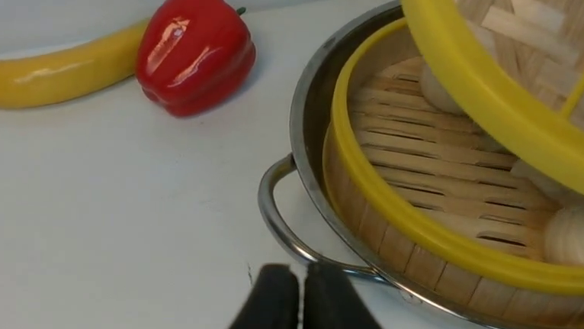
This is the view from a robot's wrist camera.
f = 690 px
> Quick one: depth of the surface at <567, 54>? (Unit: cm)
30.3 cm
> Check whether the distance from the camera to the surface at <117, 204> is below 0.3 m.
no
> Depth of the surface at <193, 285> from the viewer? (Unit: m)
0.420 m
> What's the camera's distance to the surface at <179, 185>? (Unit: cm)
47.0 cm
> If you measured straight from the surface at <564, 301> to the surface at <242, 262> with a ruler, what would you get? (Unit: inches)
7.4 in
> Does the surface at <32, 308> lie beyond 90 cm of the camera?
no
